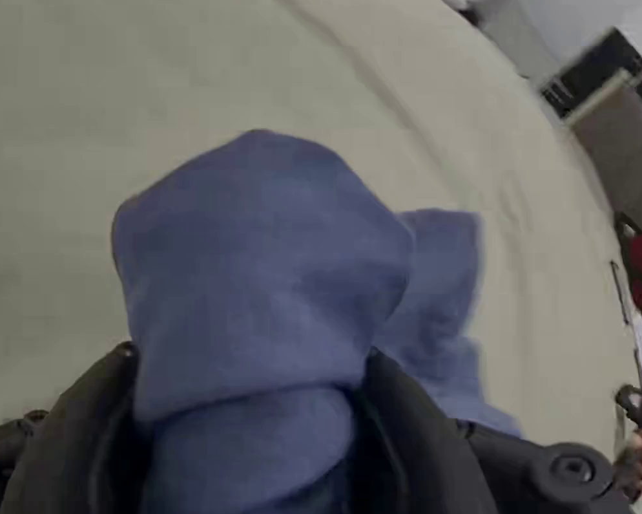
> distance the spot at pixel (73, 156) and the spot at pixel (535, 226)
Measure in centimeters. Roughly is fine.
It comes to 49cm.
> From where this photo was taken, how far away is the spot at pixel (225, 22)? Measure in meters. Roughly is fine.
0.22m, roughly.
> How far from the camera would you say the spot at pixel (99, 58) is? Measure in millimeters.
Looks like 147mm.
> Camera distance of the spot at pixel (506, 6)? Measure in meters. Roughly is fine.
I'd estimate 2.58m.
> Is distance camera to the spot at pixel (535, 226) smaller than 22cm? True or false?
False
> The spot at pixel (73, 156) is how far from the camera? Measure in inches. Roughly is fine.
5in or so.
